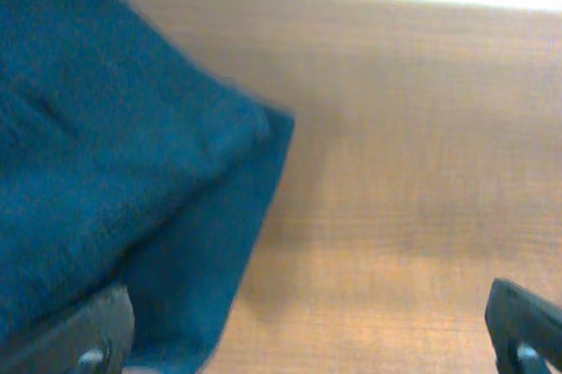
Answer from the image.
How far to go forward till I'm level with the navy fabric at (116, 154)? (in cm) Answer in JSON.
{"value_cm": 12.2}

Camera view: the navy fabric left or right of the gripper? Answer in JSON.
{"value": "left"}

